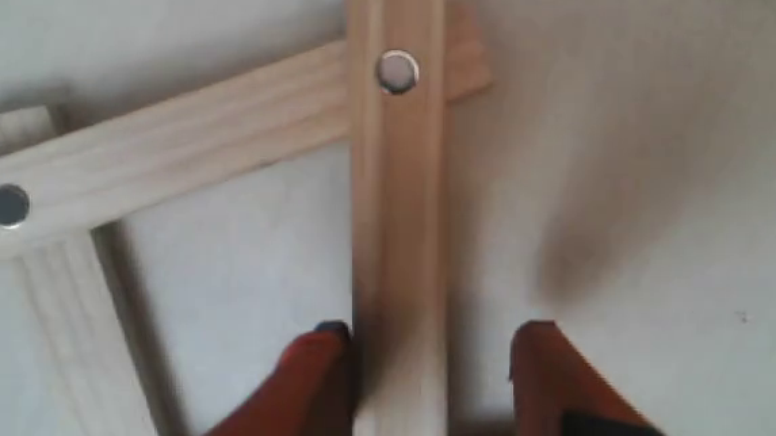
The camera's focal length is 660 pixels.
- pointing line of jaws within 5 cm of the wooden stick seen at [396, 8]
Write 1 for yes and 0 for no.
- 0
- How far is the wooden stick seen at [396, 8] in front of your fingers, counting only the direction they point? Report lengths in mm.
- Around 9 mm forward.
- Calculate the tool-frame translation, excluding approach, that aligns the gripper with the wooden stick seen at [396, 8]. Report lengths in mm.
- You'd move 7 mm left and 62 mm up.
